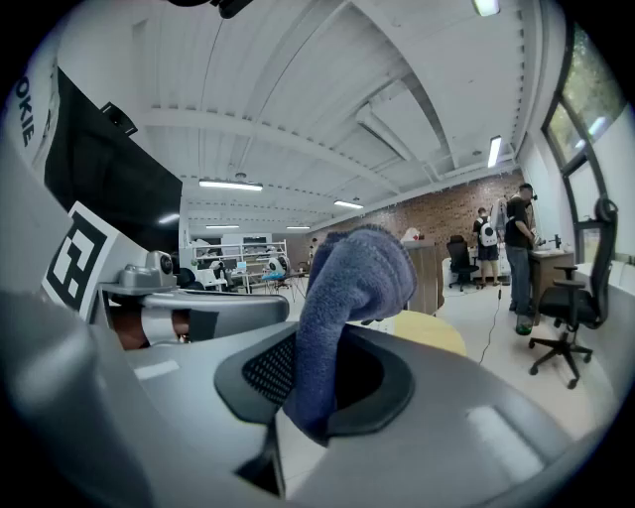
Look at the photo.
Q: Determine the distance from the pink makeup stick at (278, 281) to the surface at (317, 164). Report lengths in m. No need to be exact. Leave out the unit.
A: not in frame
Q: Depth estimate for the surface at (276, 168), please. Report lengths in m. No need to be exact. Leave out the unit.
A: 2.7
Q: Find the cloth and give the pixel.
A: (352, 289)
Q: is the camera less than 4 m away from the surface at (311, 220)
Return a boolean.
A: false
